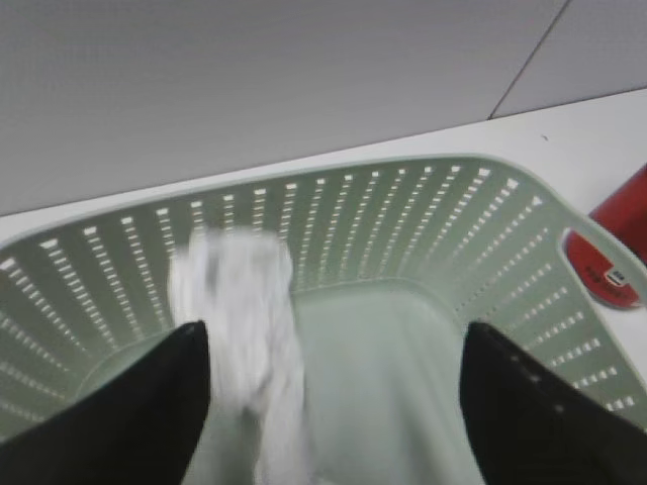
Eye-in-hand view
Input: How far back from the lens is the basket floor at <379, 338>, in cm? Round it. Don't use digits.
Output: twenty-four centimetres
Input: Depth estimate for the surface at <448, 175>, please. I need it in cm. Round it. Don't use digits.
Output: twenty centimetres
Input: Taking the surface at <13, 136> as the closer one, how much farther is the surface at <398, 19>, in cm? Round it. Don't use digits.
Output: four centimetres
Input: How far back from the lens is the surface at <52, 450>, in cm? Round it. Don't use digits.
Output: seven centimetres
